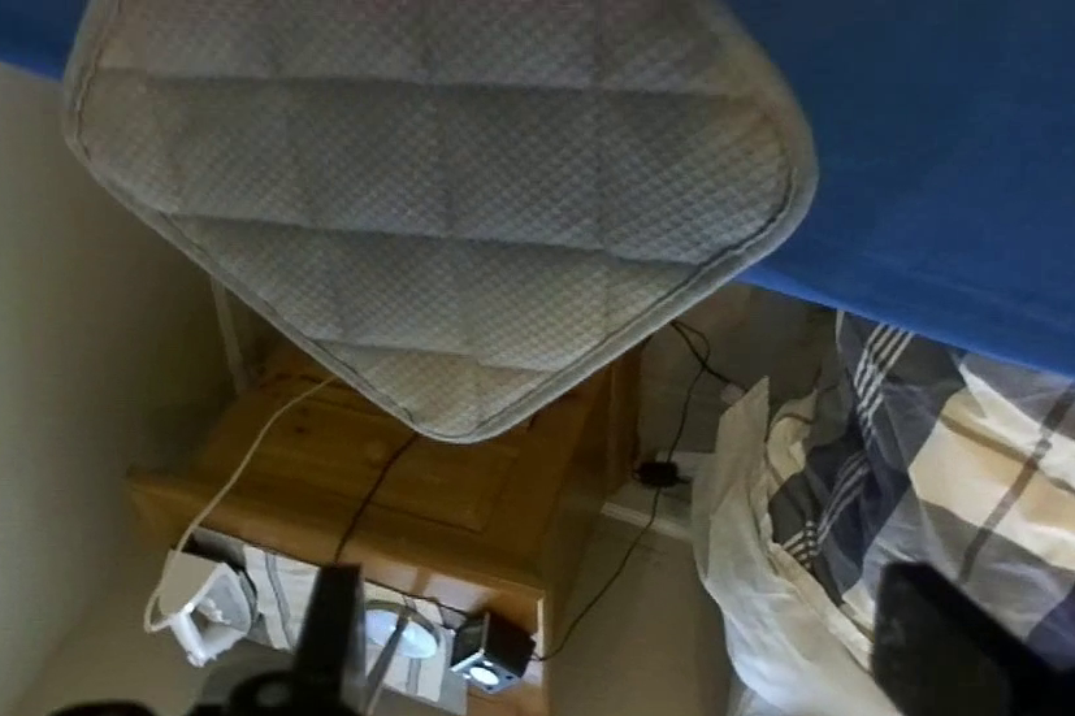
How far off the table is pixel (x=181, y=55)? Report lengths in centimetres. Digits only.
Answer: 10.4
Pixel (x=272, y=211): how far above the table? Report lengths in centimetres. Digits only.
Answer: 11.5
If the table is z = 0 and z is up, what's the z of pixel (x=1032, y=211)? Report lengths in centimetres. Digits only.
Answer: 0.0
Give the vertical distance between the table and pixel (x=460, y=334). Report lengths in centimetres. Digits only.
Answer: 12.2
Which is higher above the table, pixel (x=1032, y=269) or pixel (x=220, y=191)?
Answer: pixel (x=220, y=191)
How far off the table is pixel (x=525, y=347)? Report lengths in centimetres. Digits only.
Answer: 12.3
